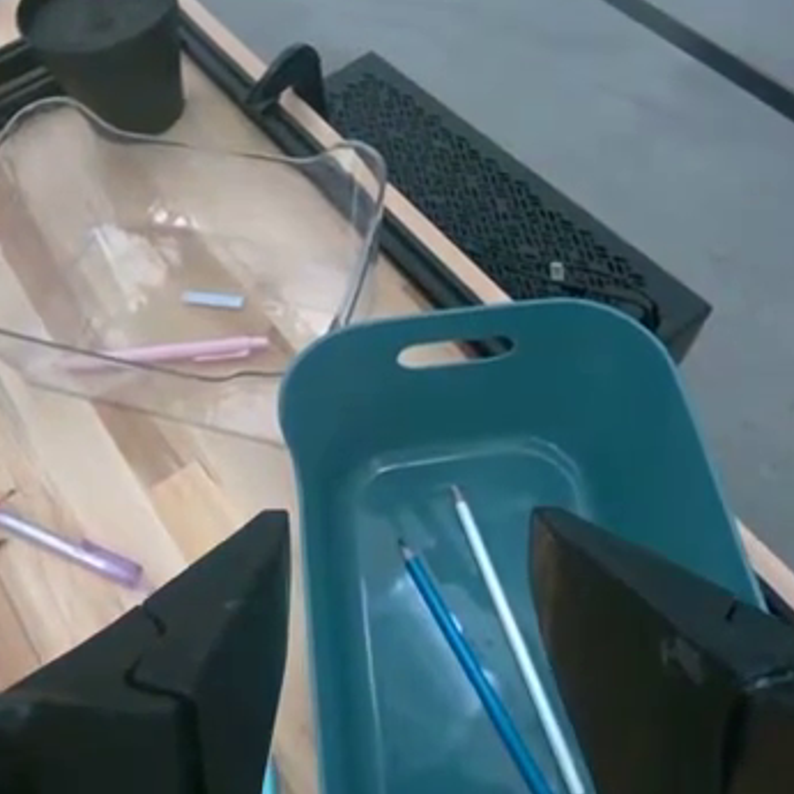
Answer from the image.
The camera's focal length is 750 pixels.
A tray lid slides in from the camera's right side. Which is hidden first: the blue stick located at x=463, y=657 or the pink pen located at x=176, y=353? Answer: The blue stick
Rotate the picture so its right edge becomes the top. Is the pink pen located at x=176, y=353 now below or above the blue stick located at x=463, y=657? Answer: Below
